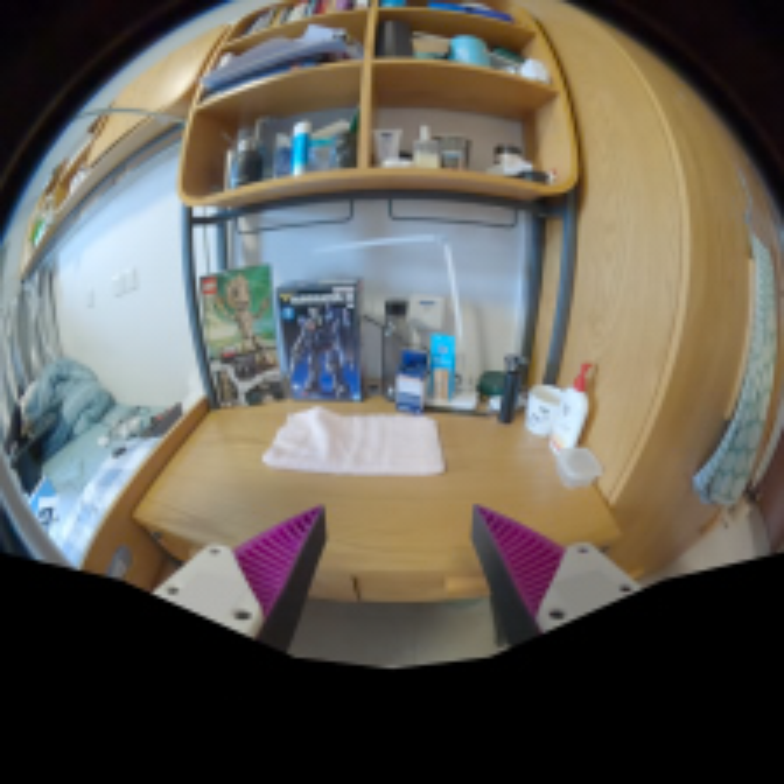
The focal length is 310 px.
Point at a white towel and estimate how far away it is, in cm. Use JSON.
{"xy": [355, 442], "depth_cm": 62.4}
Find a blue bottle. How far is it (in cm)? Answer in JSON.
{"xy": [442, 365], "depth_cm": 71.7}
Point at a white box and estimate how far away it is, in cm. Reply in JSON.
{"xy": [558, 418], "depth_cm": 57.6}
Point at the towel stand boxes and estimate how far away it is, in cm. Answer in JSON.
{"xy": [316, 337], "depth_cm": 70.8}
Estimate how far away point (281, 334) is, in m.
0.705
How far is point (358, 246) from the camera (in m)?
0.774
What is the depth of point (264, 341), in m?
0.730
